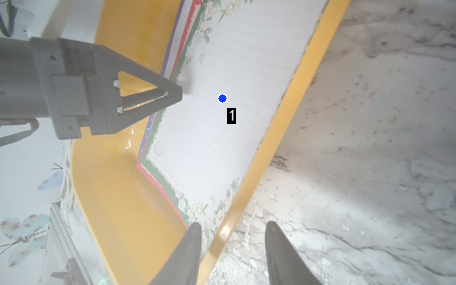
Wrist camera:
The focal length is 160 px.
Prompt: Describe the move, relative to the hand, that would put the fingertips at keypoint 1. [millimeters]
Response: 8 mm left; 52 mm up; 100 mm forward

